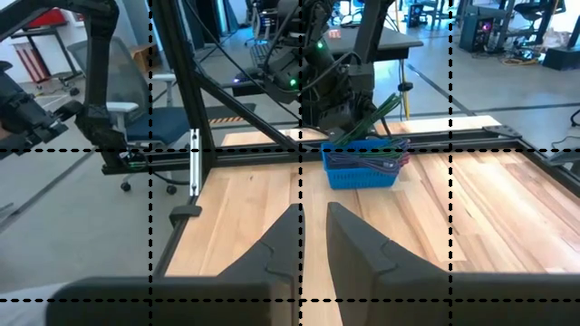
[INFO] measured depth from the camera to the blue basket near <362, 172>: 57 cm
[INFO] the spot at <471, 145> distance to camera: 69 cm
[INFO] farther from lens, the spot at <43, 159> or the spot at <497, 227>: the spot at <43, 159>
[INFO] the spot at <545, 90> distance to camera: 311 cm
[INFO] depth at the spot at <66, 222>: 195 cm
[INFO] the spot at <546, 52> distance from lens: 366 cm
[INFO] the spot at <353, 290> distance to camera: 7 cm
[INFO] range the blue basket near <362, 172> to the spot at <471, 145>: 31 cm
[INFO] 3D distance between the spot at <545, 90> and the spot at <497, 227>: 367 cm
